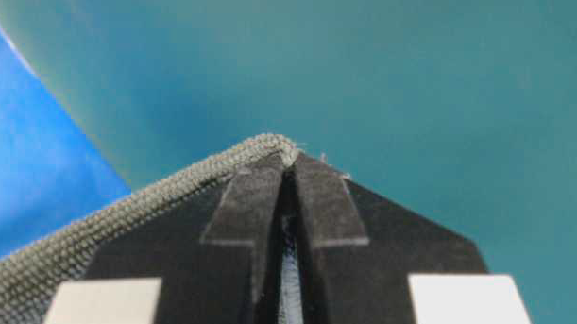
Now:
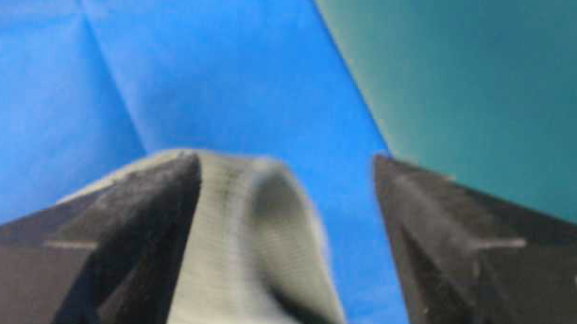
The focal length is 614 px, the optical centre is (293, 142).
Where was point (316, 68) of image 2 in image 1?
hidden
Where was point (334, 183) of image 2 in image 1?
hidden
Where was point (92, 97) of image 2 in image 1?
out of view
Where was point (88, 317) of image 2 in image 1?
on the gripper
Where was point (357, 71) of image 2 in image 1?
hidden
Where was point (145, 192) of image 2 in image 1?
on the gripper
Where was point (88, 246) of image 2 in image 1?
on the gripper
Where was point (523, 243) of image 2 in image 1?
on the gripper
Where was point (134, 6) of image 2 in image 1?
out of view
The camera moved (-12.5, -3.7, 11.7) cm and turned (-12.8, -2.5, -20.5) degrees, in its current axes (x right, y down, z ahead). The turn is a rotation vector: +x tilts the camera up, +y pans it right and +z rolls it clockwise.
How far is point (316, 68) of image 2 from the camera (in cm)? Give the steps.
Match in image 1: hidden, so can't triangulate
Depth: about 38.9 cm
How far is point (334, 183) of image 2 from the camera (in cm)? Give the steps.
Match in image 1: hidden, so can't triangulate
Depth: about 35.9 cm
